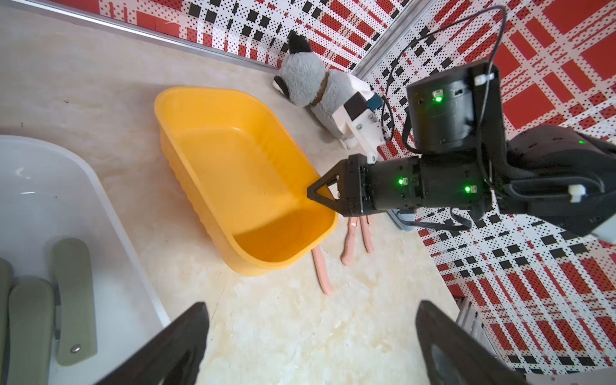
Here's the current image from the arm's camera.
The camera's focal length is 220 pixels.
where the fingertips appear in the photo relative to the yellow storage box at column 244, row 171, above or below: Below.
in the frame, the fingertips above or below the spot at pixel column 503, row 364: Above.
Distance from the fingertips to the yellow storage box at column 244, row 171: 27.6 cm.
